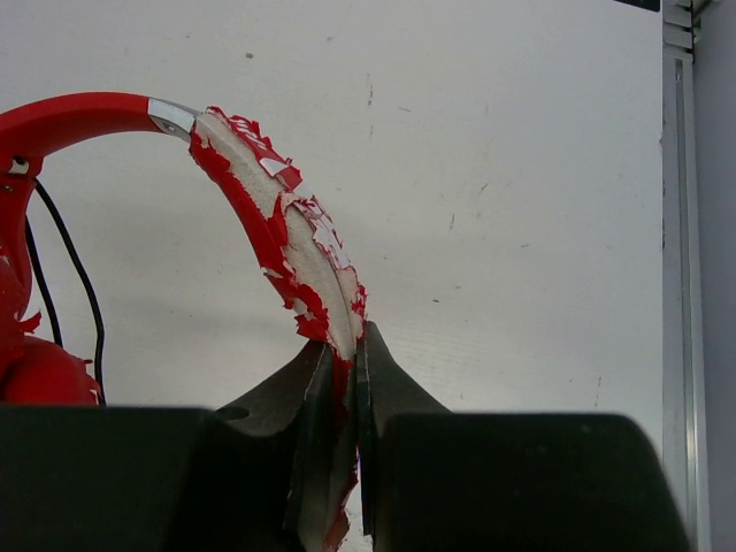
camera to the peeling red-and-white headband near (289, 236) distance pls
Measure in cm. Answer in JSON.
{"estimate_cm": 11.7}
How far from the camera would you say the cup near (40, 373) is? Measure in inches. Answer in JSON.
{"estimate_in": 6.0}
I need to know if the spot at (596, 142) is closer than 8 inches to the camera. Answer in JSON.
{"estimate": false}
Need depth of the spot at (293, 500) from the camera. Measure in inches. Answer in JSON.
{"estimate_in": 2.6}
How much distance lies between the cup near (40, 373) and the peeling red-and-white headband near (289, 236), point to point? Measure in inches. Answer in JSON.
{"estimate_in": 4.2}
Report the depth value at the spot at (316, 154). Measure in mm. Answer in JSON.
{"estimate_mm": 375}
